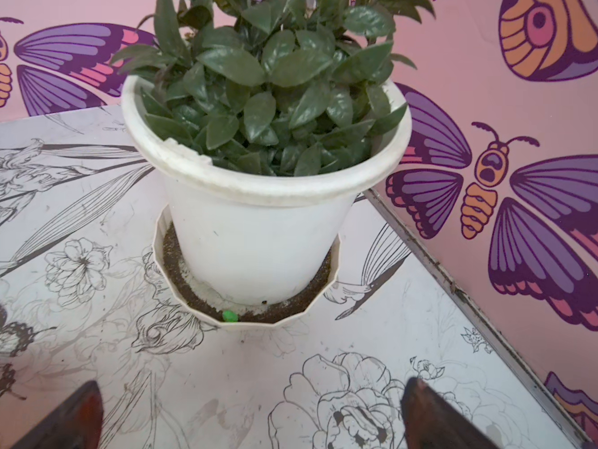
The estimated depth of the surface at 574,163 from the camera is 25.7 centimeters.
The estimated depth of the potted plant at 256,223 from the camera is 15.9 centimeters.
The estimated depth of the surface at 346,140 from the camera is 15.1 centimeters.
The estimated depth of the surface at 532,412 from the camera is 24.7 centimeters.
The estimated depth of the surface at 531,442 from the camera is 23.4 centimeters.
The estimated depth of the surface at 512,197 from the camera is 29.5 centimeters.
